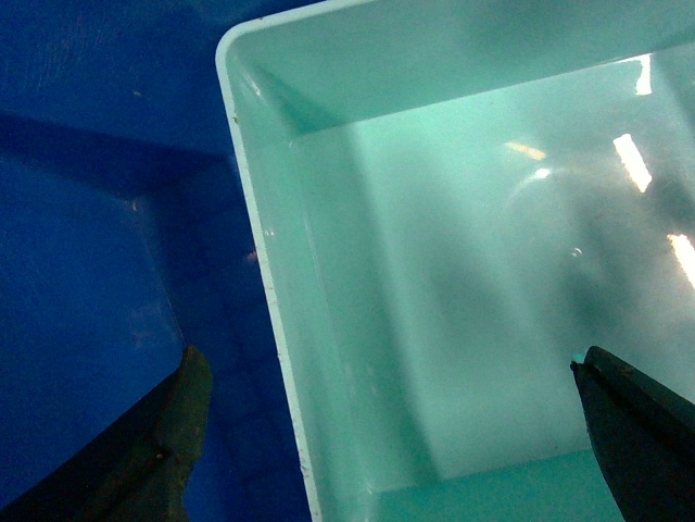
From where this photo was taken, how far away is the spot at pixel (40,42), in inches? 5.9 inches
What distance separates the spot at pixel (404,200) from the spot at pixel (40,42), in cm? 17.9 centimetres
